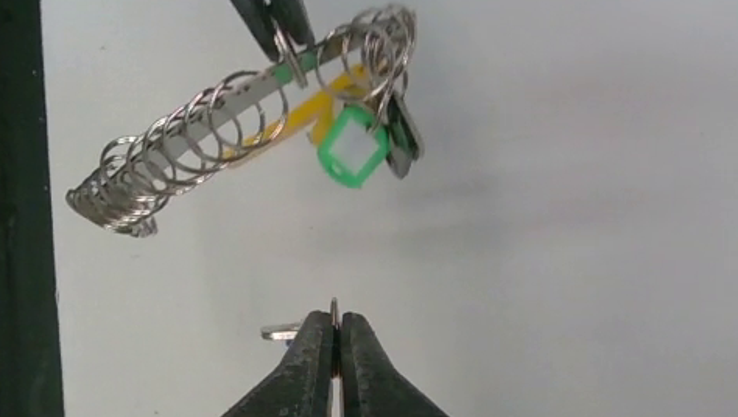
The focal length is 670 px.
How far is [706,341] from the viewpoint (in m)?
0.420

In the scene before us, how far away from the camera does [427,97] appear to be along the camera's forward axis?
1.355 ft

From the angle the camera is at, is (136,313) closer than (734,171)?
Yes

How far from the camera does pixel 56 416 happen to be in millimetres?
319

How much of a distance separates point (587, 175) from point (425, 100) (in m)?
0.114

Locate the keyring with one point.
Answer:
(246,111)

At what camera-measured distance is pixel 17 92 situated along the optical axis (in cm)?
35.5

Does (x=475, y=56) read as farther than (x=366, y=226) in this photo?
Yes

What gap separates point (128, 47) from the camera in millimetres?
372

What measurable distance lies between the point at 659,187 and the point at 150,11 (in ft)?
1.088

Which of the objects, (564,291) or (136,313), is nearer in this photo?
(136,313)

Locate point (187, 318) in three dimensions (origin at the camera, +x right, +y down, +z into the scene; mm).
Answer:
(-95, 57, 343)

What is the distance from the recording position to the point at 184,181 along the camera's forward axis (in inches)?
7.74

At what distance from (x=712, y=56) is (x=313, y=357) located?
463mm

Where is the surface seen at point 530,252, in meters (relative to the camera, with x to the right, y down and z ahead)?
(0.096, 0.027, 0.404)

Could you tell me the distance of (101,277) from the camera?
337 millimetres

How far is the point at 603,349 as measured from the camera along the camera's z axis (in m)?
0.400

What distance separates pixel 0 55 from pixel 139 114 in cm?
8.1
